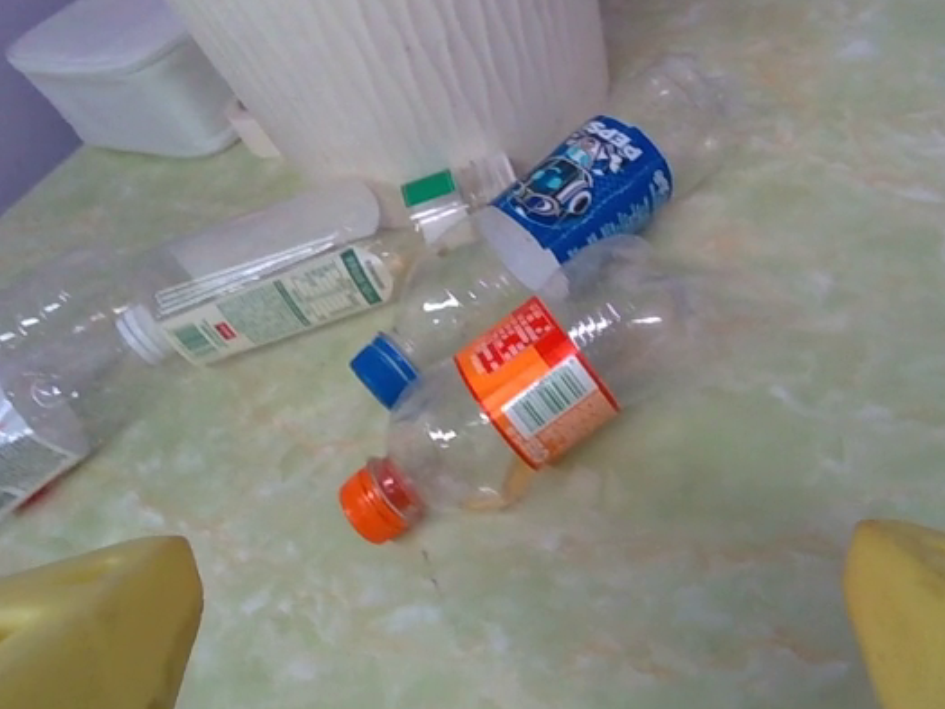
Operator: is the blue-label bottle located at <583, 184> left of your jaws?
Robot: no
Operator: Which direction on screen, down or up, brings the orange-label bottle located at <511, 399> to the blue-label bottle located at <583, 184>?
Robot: up
